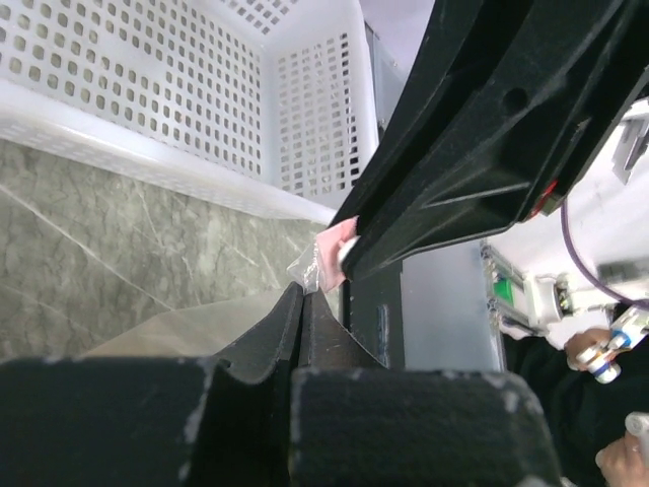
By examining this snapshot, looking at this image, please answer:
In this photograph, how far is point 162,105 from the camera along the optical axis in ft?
1.002

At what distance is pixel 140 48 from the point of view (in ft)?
0.984

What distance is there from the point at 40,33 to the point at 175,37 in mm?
106

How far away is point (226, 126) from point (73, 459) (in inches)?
13.93

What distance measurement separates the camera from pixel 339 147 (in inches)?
14.16

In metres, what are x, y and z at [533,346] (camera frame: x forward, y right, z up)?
(1.060, 0.567, -0.270)

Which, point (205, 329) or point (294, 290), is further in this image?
point (205, 329)

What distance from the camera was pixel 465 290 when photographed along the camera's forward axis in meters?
0.763

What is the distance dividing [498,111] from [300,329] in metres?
0.090

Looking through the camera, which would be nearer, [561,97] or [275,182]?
[561,97]

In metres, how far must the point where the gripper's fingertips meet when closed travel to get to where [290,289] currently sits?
0.015

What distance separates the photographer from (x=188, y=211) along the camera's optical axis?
0.311 m

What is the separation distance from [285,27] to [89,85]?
0.701ft

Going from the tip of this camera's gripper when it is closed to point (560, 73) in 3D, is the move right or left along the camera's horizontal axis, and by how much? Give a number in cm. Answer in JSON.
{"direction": "right", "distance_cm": 7.4}

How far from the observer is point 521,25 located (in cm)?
12.6

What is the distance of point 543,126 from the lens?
137mm

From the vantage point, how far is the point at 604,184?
134.6cm

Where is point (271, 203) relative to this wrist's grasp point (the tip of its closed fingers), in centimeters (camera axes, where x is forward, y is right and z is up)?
(8.7, -2.5, 4.3)

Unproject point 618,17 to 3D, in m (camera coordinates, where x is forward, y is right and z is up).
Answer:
(0.108, 0.081, 0.063)

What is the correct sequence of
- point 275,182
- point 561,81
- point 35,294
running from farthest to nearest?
point 275,182
point 35,294
point 561,81

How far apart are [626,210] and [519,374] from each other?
93.1 centimetres

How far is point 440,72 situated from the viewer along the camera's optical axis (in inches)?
5.26

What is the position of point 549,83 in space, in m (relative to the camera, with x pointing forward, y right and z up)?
(0.115, 0.066, 0.047)

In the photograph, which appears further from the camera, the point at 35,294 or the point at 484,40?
the point at 35,294

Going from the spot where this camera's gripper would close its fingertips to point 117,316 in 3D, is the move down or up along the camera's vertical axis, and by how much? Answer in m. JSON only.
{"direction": "down", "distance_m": 0.027}

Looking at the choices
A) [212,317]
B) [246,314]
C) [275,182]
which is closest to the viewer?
[212,317]

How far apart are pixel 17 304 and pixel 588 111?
281 millimetres
